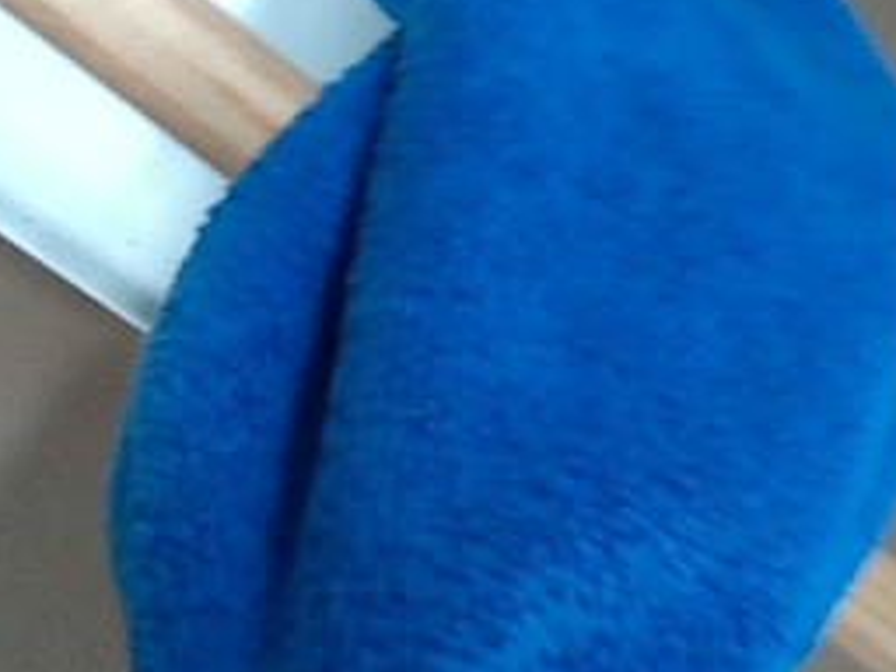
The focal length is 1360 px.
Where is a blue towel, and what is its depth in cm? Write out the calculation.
Pixel: (516, 453)
Edge pixels: (159, 325), (815, 641)
Apparent size = √((815 − 159)² + (641 − 325)²) = 728 px
Real size ≈ 6.7 cm
Depth = focal length × real size ÷ apparent size = 1360 × 6.7 ÷ 728 = 12.5 cm
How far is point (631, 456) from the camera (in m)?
0.118
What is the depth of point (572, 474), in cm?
11.7
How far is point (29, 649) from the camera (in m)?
0.272
